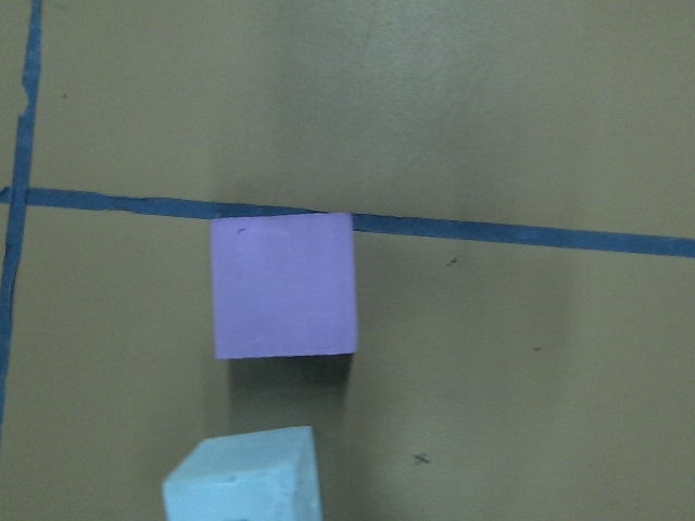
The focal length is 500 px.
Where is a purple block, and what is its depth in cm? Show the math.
Position in the image: (283, 270)
Edge pixels: (213, 288), (354, 282)
Apparent span = √((354 - 213)² + (288 - 282)²) = 141 px
Actual span ≈ 6.1 cm
Distance = focal length × actual span / apparent span = 500 × 6.1 / 141 = 21.6 cm
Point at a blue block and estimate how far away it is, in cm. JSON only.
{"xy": [256, 477], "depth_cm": 20.4}
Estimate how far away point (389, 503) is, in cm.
27.1
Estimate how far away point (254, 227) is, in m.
0.22
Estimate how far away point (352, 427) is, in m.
0.27
